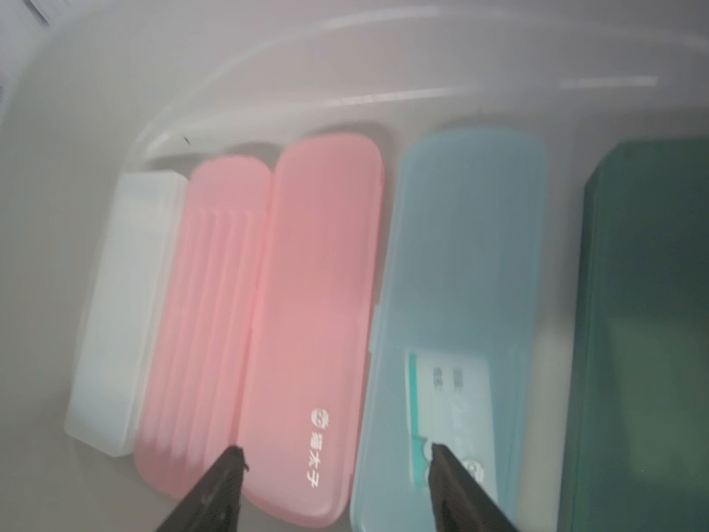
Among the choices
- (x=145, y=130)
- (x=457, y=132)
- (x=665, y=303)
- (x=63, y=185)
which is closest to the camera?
(x=665, y=303)

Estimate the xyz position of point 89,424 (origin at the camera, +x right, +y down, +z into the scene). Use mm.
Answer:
(-192, 107, 200)

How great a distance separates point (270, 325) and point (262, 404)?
0.149ft

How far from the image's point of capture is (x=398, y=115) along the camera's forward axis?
0.193 metres

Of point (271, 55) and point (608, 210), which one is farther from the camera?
point (271, 55)

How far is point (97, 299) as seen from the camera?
0.221 m

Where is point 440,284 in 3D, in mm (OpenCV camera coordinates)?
(46, 10, 163)

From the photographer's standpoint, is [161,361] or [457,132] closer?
[457,132]

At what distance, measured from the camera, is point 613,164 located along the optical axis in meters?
0.145

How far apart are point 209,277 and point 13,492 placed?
178 millimetres

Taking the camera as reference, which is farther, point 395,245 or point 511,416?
point 395,245

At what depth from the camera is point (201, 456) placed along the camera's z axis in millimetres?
186

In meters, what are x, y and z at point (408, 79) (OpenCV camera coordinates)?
(0.031, -0.102, 0.181)

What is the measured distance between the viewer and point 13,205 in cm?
18.3

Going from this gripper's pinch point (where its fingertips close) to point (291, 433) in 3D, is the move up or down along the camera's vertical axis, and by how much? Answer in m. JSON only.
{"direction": "down", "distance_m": 0.039}

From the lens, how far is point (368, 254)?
17.7 cm

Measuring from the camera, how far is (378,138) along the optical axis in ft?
0.640

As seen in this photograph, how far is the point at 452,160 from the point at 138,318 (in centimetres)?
23.6

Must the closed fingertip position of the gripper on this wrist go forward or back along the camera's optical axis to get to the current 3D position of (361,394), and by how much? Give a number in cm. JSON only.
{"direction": "forward", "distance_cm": 7.3}

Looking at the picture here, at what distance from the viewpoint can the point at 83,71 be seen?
193 millimetres

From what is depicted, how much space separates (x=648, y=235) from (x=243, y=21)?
22.8 centimetres

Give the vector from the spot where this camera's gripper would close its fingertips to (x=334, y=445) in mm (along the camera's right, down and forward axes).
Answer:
(-7, 40, 72)

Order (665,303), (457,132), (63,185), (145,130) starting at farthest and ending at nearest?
(145,130) > (63,185) > (457,132) > (665,303)

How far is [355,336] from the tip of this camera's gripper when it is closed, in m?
0.081

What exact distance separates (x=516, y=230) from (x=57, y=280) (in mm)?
303

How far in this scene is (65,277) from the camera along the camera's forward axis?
0.679 feet

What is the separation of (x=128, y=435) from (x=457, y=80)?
0.294m
